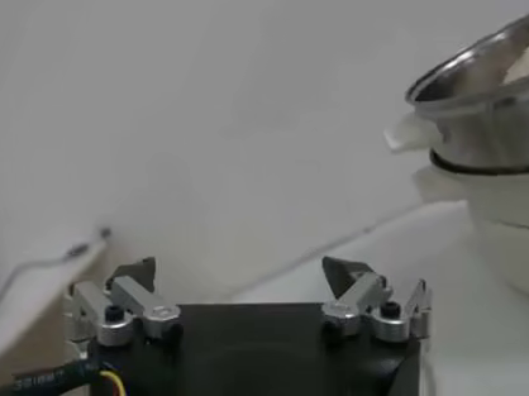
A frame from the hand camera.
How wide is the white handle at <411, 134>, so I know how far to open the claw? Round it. The width across the white handle at <411, 134> works out to 4 centimeters.
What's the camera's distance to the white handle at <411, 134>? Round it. Along the camera's viewing axis, the white handle at <411, 134> is 39 centimeters out.
